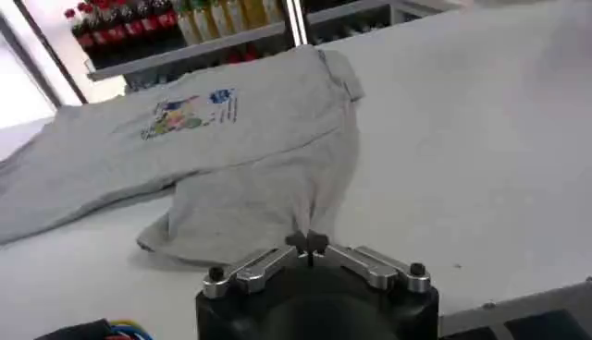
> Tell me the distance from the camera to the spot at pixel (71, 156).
~45.6 cm
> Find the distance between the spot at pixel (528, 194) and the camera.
~23.1 cm
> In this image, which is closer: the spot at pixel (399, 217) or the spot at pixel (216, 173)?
the spot at pixel (399, 217)
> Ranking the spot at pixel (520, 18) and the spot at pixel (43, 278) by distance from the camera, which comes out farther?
the spot at pixel (520, 18)
